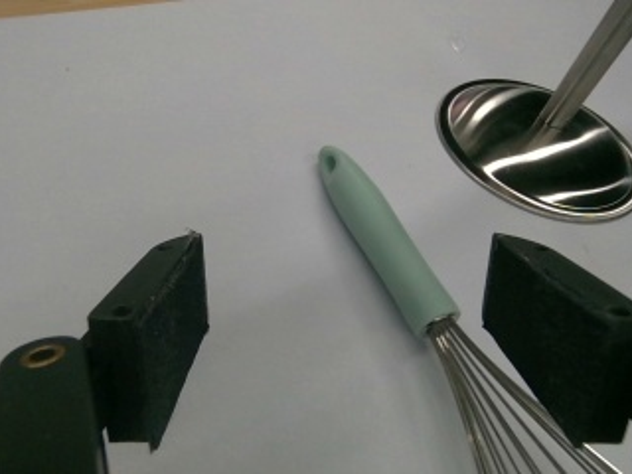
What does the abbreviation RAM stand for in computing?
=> Random-access memory
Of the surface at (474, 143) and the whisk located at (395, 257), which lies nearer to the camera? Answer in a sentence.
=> I'd say the whisk located at (395, 257).
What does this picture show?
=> It shows a green-handled whisk on a pale surface near a shiny round metal object with a rod, with a gripper's dark fingers in the foreground.
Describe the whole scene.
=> A whisk with a pale green handle and metal wires lies on a plain, light-coloured surface between two dark gripper fingers. At the upper right is a shiny, round metal piece with a metal rod rising from it. A strip of wood-coloured surface shows at the top left.
